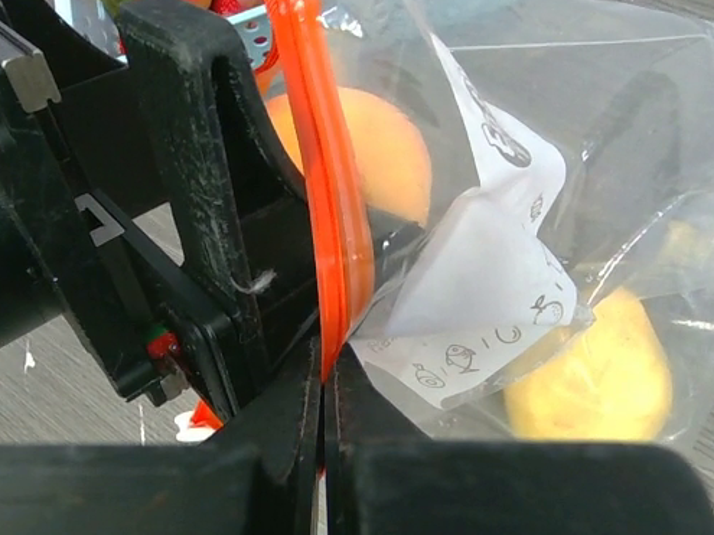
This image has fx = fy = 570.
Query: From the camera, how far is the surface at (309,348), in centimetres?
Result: Its depth is about 13.3 cm.
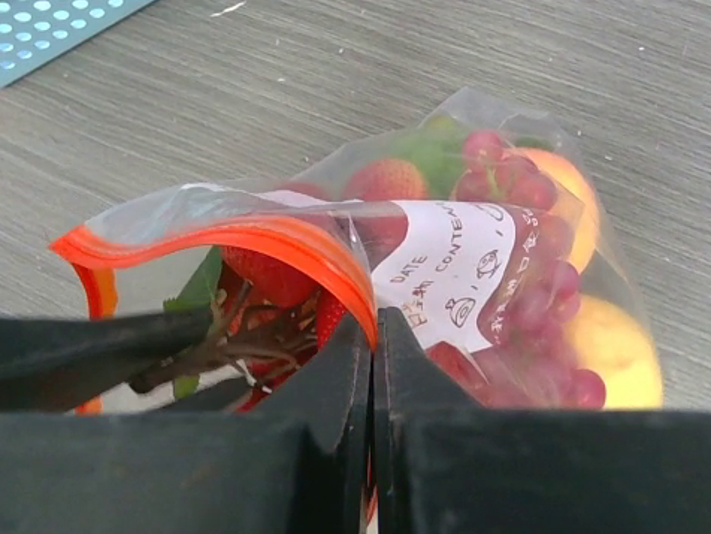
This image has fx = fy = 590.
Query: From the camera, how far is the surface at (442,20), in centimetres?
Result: Its depth is about 34.7 cm.
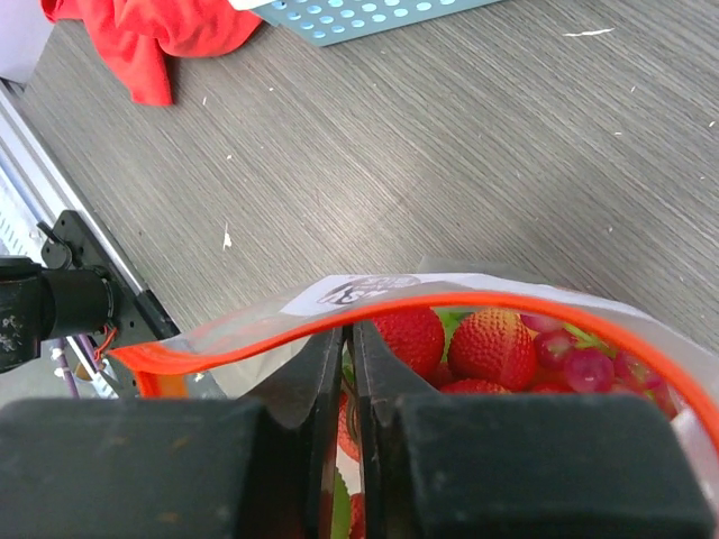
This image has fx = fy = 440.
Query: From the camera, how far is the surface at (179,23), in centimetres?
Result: Its depth is about 31.7 cm.
